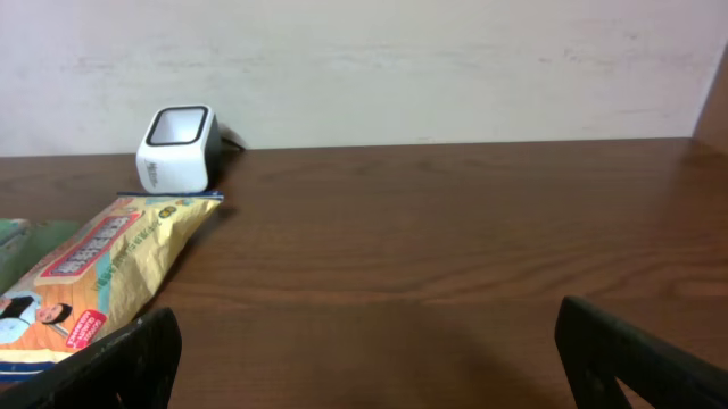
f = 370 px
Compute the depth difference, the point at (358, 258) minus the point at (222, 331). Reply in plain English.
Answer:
71 mm behind.
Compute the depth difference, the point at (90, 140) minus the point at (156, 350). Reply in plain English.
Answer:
528 mm behind.
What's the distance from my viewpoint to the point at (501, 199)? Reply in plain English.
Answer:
Estimated at 458 mm.
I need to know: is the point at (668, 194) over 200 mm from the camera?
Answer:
Yes
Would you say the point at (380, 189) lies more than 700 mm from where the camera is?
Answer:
No
